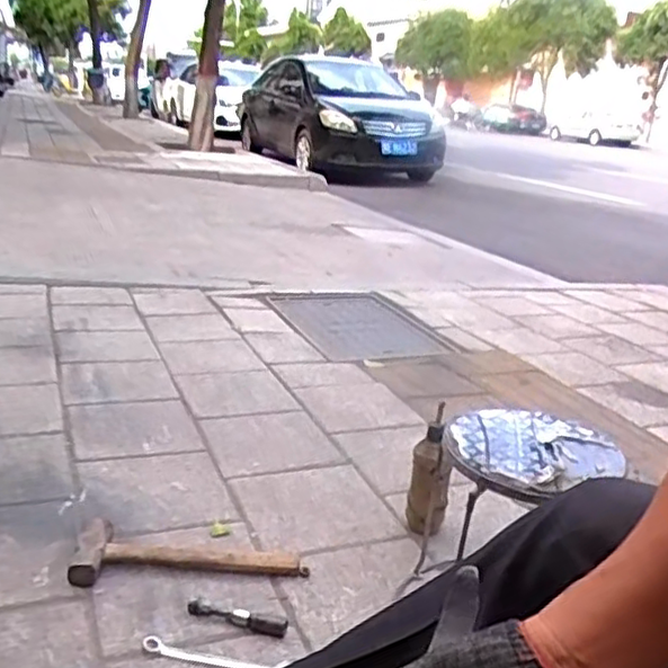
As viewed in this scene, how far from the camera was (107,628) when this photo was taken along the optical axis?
90.7 centimetres

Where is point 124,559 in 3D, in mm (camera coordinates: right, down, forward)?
(-293, 315, 1002)

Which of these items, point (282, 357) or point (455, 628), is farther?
point (282, 357)

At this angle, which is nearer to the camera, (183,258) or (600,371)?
(600,371)

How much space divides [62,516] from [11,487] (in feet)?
0.384

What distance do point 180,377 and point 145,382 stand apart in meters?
0.088

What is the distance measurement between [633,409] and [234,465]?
1.023m

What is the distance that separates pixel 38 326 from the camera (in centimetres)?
185.8

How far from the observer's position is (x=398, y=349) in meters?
2.031

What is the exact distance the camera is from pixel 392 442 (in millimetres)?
1459

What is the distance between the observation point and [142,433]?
1387 mm

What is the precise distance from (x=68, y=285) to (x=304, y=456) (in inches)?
45.99

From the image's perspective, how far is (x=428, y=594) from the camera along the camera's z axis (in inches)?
25.05

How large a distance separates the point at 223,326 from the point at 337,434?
2.196 feet

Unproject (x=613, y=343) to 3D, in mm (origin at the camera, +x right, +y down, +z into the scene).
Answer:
(868, 28, 2225)

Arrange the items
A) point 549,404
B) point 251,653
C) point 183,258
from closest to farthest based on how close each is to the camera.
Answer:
point 251,653, point 549,404, point 183,258

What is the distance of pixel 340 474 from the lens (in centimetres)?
132.5

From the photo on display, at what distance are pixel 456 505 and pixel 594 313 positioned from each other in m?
1.530

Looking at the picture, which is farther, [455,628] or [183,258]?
[183,258]

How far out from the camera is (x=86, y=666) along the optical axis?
32.99 inches

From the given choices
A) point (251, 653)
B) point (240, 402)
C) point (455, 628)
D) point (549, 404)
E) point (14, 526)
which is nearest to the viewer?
point (455, 628)

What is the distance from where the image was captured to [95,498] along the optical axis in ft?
3.816

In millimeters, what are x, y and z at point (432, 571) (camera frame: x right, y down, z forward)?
(144, 349, 1050)
